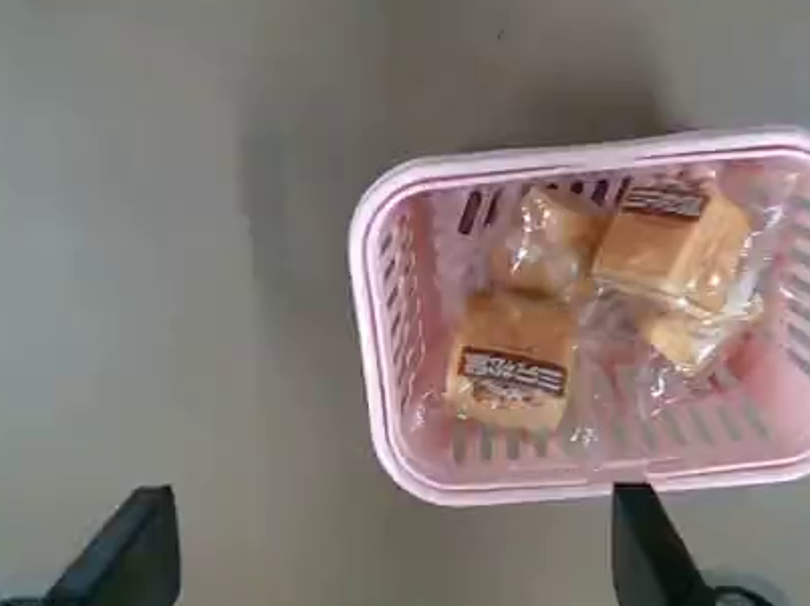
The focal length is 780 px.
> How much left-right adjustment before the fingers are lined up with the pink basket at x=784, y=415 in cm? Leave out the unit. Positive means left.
-21.5
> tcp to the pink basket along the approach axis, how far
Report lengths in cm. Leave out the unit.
30.9
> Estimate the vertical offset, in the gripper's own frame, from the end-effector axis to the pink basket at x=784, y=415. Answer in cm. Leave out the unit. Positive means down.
10.2
